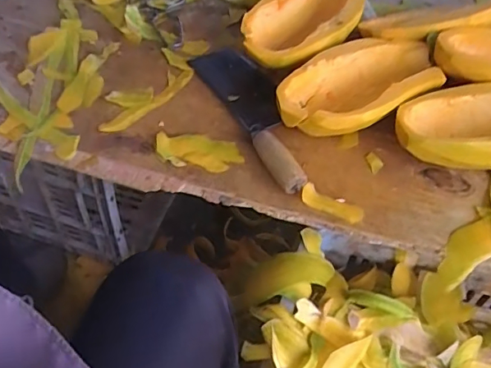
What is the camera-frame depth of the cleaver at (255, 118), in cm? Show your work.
Opposite edges: (210, 52), (306, 182)
Real size parallel to the image plane ≈ 20.0 cm
Size in pixels = √((306 − 210)² + (182 − 52)²) = 162 px
Focal length ≈ 480 px
Distance from the camera = focal length × real size / size in pixels = 480 × 20.0 / 162 = 59.3 cm
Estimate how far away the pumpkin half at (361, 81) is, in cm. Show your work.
Opposite edges: (283, 123), (426, 45)
Real size parallel to the image plane ≈ 20.6 cm
Size in pixels = √((426 − 283)² + (123 − 45)²) = 163 px
Distance from the camera = focal length × real size / size in pixels = 480 × 20.6 / 163 = 60.7 cm
